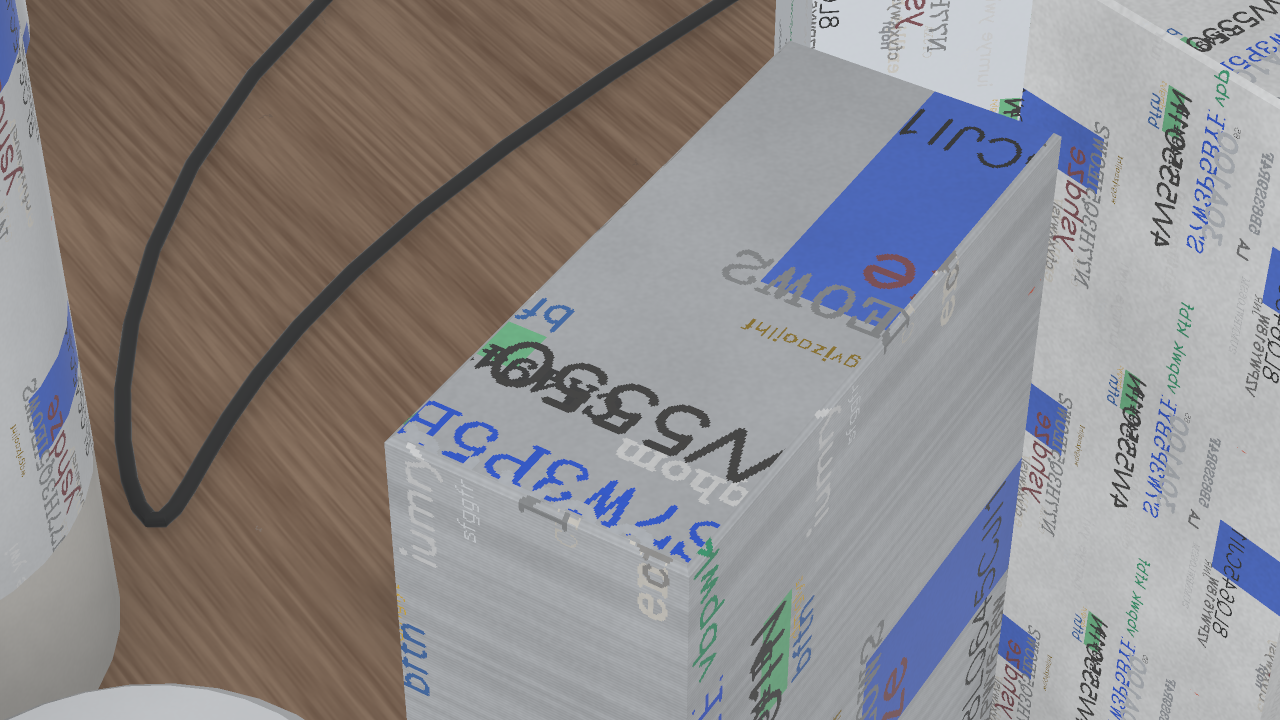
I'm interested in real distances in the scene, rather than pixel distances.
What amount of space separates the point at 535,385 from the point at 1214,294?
0.12 metres

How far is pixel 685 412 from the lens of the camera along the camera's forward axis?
1.036 feet

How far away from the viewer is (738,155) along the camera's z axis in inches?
13.84

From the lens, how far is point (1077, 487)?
44.0cm

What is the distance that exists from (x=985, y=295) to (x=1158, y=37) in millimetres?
53

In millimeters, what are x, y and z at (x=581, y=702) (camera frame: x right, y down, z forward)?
(-7, 39, 322)

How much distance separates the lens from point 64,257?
602mm

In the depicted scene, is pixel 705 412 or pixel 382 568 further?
pixel 382 568

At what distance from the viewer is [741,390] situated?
31.9 centimetres

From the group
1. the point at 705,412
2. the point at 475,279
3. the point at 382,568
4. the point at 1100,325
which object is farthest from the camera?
the point at 475,279

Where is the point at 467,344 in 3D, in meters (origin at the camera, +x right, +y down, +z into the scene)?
(-0.036, -0.003, 0.581)

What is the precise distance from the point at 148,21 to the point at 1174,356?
0.33 meters

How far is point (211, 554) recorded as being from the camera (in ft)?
1.76

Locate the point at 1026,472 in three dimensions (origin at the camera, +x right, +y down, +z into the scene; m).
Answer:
(0.061, 0.018, 0.449)

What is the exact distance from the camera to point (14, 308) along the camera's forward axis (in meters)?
0.45

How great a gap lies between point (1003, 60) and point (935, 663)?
167 mm

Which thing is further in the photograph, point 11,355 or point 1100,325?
point 11,355

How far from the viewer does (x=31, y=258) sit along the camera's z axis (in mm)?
449

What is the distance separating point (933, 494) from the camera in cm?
36.3

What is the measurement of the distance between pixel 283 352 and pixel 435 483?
10.55 inches

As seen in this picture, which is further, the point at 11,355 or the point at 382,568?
the point at 382,568

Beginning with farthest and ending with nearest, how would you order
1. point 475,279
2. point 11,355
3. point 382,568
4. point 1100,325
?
point 475,279 > point 382,568 > point 11,355 > point 1100,325

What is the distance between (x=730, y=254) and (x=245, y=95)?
0.33 meters
